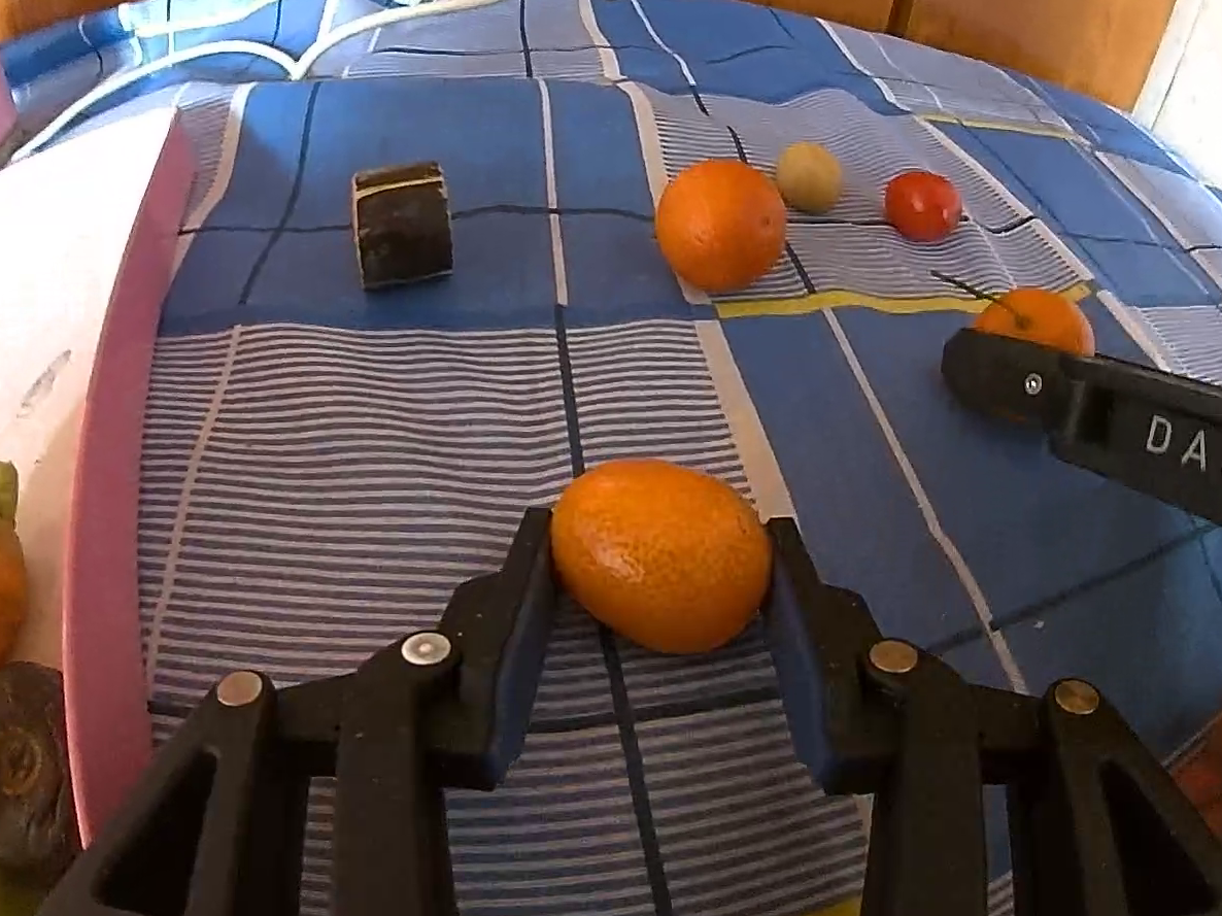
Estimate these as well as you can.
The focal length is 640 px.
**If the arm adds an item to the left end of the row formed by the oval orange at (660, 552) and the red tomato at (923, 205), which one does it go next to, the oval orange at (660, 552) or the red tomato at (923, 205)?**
the oval orange

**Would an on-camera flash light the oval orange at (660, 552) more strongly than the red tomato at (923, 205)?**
yes

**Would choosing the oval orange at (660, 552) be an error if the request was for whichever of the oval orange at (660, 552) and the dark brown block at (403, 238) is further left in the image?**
yes

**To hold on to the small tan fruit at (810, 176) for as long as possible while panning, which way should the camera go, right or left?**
right

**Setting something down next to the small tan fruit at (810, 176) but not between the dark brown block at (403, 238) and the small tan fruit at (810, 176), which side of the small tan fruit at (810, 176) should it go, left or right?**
right

